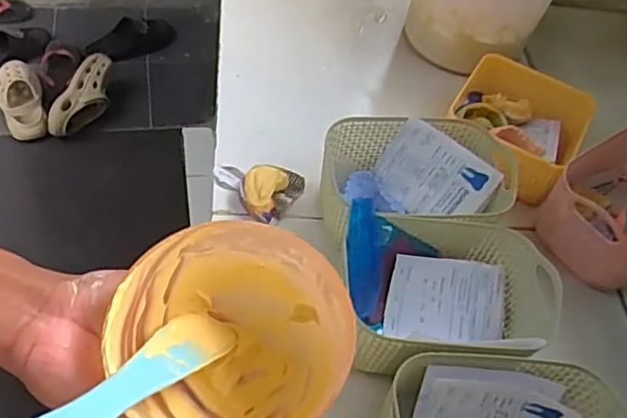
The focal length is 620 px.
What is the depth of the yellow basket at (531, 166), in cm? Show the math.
Endpoints: (461, 87), (573, 159)
Physical span ≈ 14.5 cm
Apparent span = √((573 − 461)² + (159 − 87)²) = 133 px
Distance = focal length × physical span ÷ apparent span = 620 × 14.5 ÷ 133 = 67.6 cm
